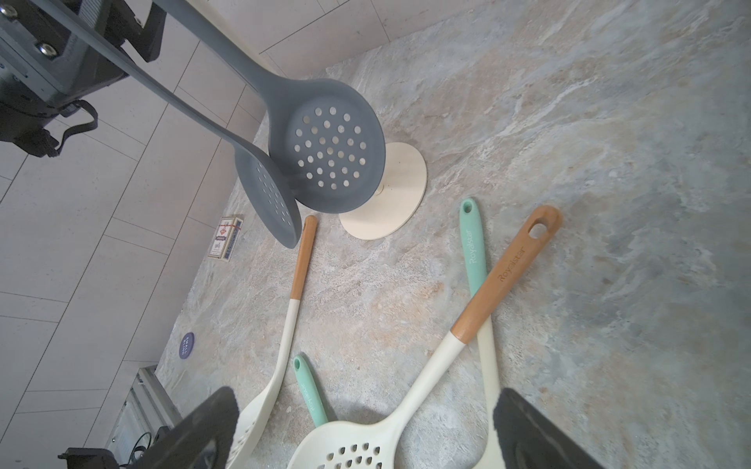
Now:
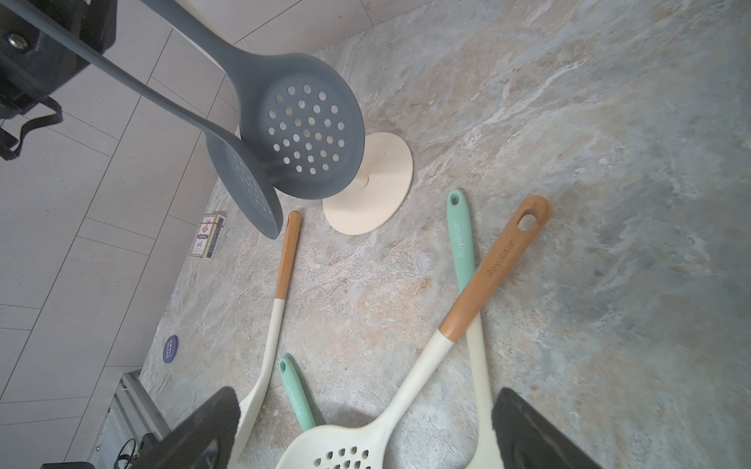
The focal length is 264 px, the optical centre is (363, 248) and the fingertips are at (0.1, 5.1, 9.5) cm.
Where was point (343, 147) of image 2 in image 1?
[364, 165]
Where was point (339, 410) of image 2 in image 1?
[351, 408]
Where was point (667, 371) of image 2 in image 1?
[673, 376]
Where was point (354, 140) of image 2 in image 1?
[375, 158]
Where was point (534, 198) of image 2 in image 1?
[545, 208]
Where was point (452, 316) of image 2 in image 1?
[463, 319]
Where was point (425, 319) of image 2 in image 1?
[437, 322]
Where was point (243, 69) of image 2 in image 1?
[274, 91]
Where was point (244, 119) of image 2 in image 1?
[273, 137]
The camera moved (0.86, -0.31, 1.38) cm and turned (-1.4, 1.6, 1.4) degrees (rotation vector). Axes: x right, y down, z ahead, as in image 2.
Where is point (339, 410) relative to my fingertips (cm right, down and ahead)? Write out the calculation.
Match in image 1: (351, 408)
Lens distortion: small
Without the rotation = (351, 408) rotated by (1.4, -1.6, -1.4) degrees = (348, 400)
Disparity in y = 400 - 410 = -10 px
Pixels from centre = 400 - 248 = 152 px
Depth = (focal length * move down - pixels from centre * move ahead) / disparity = (264 * (-0.31) - 152 * 1.38) / (-10) = (-81.84 - 209.76) / (-10) = -291.6 / (-10) = 29.2 cm
Right of the camera: about -2.7 cm
Down from the camera: about 16.7 cm
Offset = (right, down, depth) - fingertips = (-2.7, 16.7, 29.2) - (0.1, 5.1, 9.5) = (-2.8, 11.6, 19.7) cm
Between the fingers? no
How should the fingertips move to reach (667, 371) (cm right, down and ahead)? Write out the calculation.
Match in image 1: (673, 376)
Lens distortion: small
Without the rotation = (673, 376) rotated by (1.4, -1.6, -1.4) degrees = (656, 357)
Disparity in y = 357 - 371 = -14 px
Pixels from centre = 357 - 248 = 109 px
Depth = (focal length * move down - pixels from centre * move ahead) / disparity = (264 * (-0.31) - 109 * 1.38) / (-14) = (-81.84 - 150.42) / (-14) = -232.26 / (-14) = 16.6 cm
Right of the camera: about 19.2 cm
Down from the camera: about 7.2 cm
Offset = (right, down, depth) - fingertips = (19.2, 7.2, 16.6) - (0.1, 5.1, 9.5) = (19.1, 2.1, 7.1) cm
Between the fingers? no
